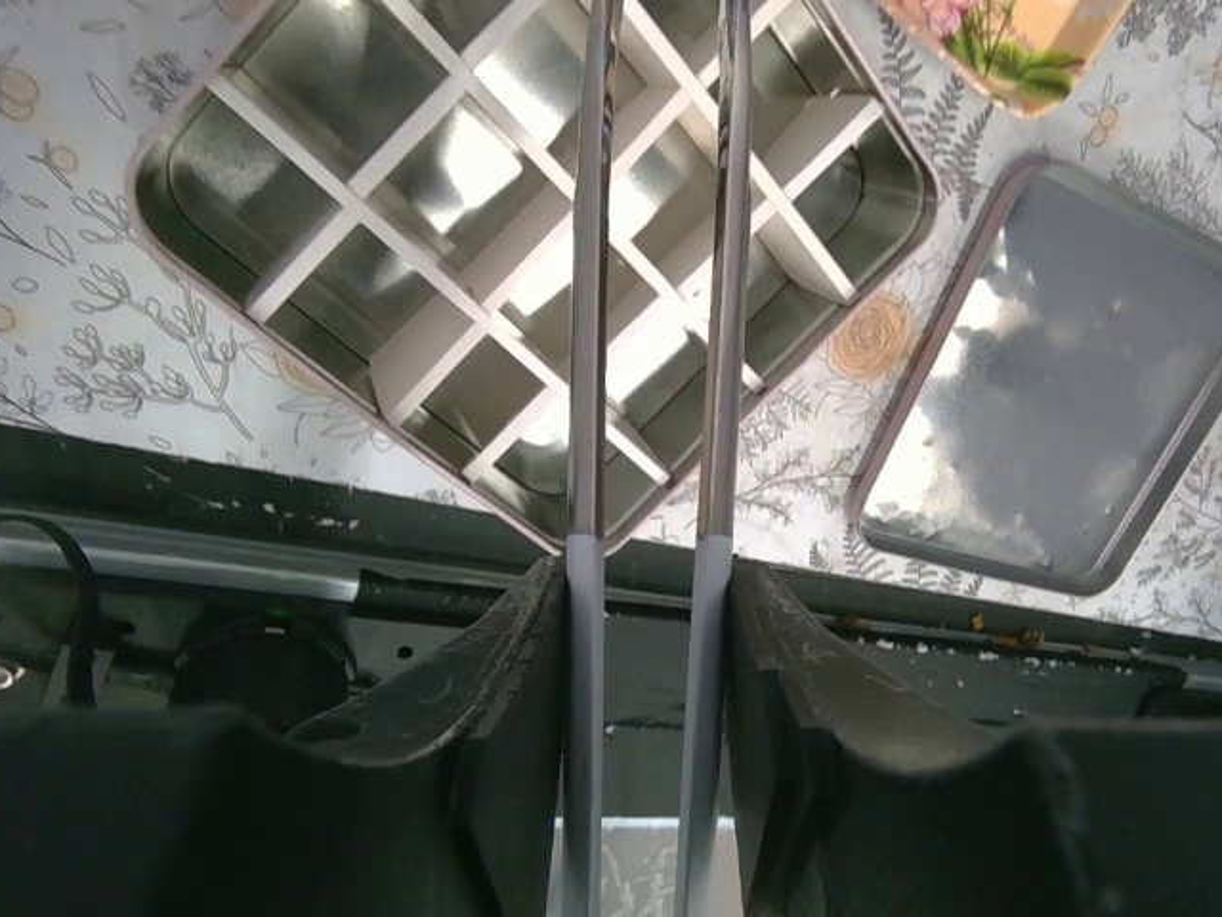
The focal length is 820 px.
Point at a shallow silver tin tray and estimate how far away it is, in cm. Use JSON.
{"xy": [1104, 316], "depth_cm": 38.7}
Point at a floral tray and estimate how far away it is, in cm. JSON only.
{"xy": [1018, 46], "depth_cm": 31.6}
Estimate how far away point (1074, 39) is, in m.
0.316
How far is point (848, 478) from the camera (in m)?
0.382
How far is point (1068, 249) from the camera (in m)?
0.364
